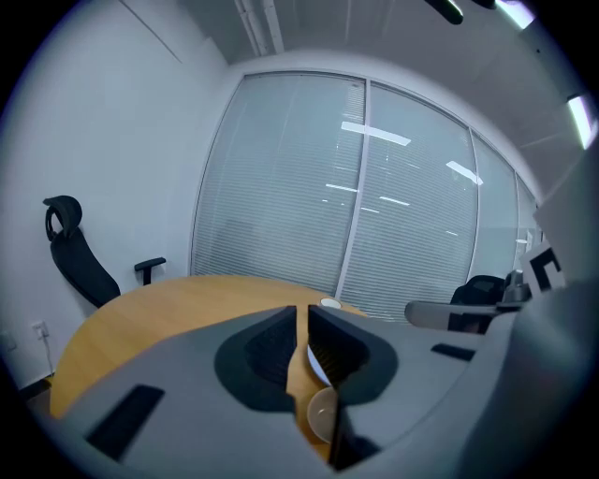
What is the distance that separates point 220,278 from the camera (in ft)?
2.12

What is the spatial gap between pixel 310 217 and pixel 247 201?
414 mm

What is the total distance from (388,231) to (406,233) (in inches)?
5.11

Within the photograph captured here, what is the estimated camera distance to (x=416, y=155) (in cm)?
71.5

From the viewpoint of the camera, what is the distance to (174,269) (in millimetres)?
899

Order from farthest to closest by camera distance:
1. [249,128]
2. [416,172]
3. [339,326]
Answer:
[249,128] > [416,172] > [339,326]

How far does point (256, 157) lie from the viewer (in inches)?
32.92

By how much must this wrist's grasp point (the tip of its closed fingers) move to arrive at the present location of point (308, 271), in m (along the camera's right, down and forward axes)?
(0.047, 0.140, 0.734)

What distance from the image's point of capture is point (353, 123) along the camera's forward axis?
2.484 feet

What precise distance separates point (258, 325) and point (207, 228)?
105.0 centimetres

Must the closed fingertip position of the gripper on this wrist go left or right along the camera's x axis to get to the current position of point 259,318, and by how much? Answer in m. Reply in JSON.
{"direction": "left", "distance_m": 0.032}

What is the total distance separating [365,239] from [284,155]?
72.0cm

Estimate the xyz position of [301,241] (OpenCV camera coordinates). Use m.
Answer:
(0.015, 0.010, 0.840)

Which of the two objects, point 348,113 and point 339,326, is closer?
point 339,326

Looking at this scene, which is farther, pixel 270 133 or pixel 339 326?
pixel 270 133

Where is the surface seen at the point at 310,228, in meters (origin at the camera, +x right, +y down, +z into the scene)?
(0.065, -0.068, 0.832)

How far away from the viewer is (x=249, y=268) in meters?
0.88

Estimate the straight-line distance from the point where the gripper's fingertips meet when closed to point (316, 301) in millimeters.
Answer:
582

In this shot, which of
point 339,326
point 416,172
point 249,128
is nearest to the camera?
point 339,326

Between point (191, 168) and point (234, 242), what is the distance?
2.224 feet

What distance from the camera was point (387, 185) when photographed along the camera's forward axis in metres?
0.76

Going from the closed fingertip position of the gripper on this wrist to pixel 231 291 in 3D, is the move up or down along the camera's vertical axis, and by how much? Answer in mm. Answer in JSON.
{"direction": "down", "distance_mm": 169}

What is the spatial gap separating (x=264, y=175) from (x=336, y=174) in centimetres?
45.1

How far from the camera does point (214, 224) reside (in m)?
0.89

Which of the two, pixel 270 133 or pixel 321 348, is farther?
pixel 270 133

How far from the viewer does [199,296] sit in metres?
0.45

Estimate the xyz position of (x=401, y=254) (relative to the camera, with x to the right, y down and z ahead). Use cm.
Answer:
(63.5, 9.2, 76.9)
